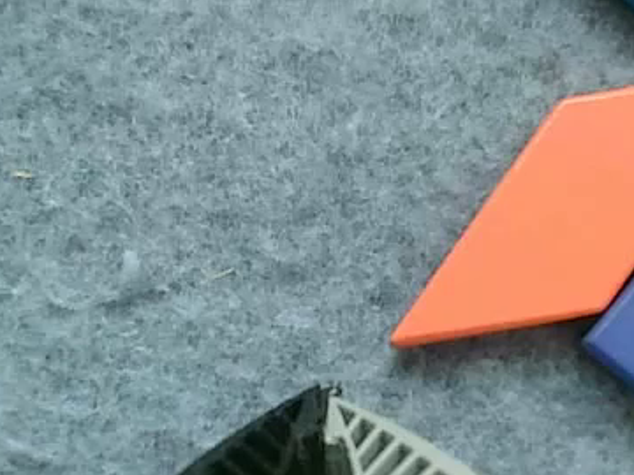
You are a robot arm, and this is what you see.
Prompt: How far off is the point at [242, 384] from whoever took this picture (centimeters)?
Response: 13.8

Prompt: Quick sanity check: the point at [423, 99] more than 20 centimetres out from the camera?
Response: No.

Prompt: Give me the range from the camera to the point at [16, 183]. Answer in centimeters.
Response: 15.2

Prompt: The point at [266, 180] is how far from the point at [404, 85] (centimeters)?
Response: 2.9

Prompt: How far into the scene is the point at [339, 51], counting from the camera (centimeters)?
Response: 14.5

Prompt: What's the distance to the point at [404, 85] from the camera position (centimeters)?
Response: 14.2

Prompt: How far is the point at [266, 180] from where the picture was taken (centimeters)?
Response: 14.3

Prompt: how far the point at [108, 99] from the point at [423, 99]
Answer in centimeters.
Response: 5.8

